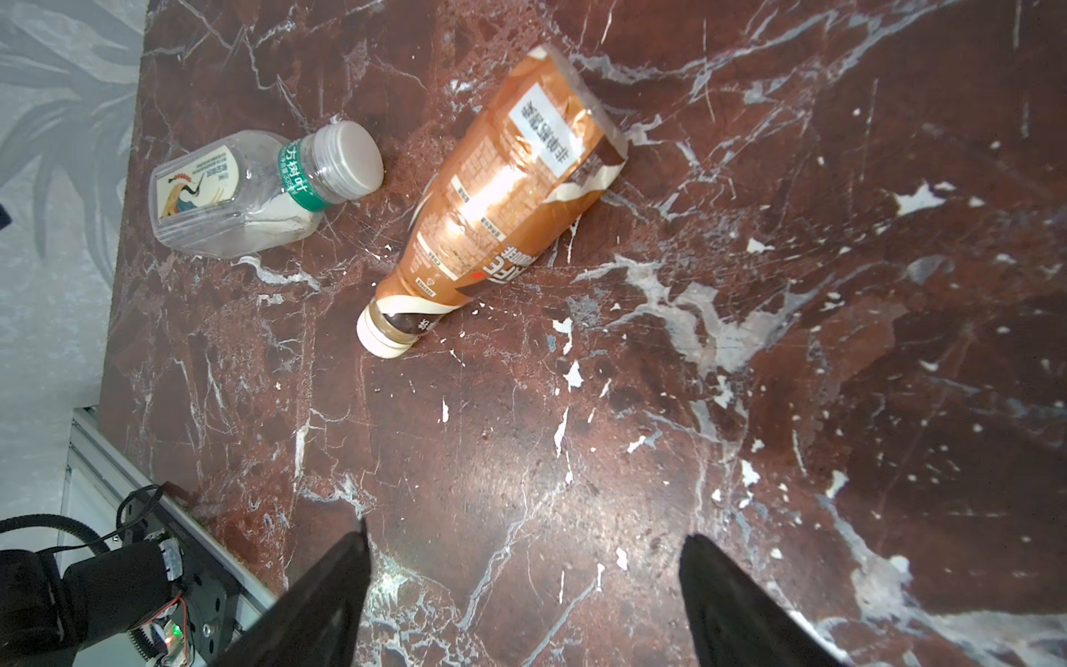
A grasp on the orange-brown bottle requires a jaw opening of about 0.054 meters.
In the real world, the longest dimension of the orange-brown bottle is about 0.162 meters.
